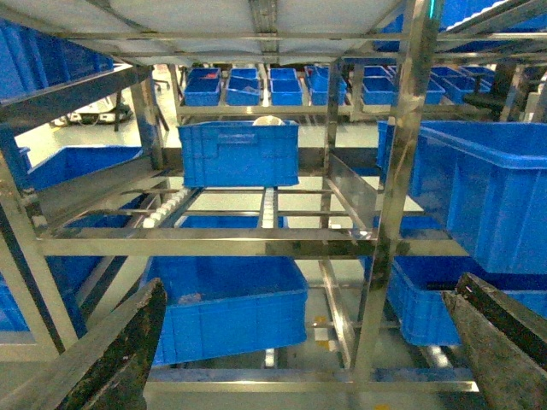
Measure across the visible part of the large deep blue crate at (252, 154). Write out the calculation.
Real size ≈ 29.9 cm
Edge pixels: (183, 154), (297, 154)
Size in the image = 297 - 183 = 114 px
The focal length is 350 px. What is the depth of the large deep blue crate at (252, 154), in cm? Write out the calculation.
Distance = focal length × real size / size in the image = 350 × 29.9 / 114 = 91.8 cm
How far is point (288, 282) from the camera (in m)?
1.044
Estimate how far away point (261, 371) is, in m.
0.866
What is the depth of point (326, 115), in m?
1.229
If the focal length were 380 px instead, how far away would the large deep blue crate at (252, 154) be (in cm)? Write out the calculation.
Distance = focal length × real size / size in the image = 380 × 29.9 / 114 = 99.7 cm
